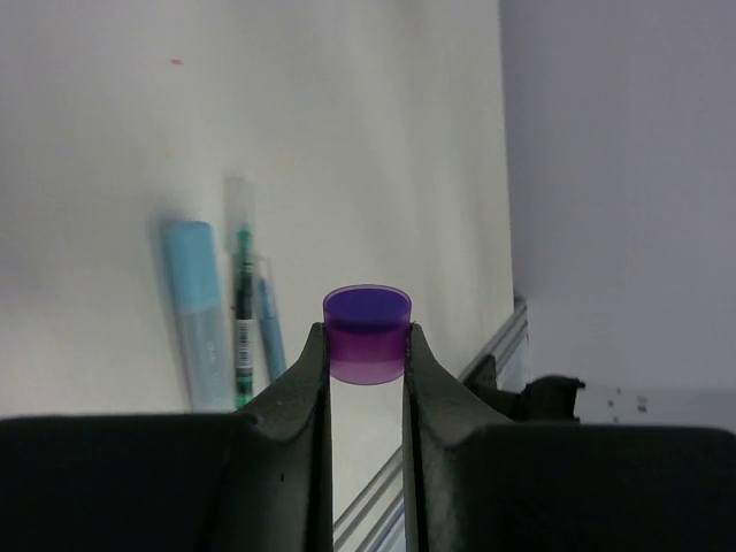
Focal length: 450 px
Range to the spot at pixel (679, 121)? Use a full sentence.
Answer:
The camera's distance to the spot at pixel (679, 121) comes out to 62.6cm.
What's the camera depth reading for the short purple cap located at (366, 334)? Use a full sentence.
Answer:
The range from the camera to the short purple cap located at (366, 334) is 13.1cm.
distance from the short purple cap located at (366, 334) to the spot at pixel (370, 155)? Use a full sentence.
Answer:
Measured point to point, the short purple cap located at (366, 334) and the spot at pixel (370, 155) are 28.6cm apart.
Depth reading at the spot at pixel (622, 323)? Use a full sentence.
Answer:
The scene depth at the spot at pixel (622, 323) is 74.6cm.
Is the spot at pixel (442, 388) located more distant from the camera compared to the spot at pixel (569, 113)? (Y/N)
Answer:
N
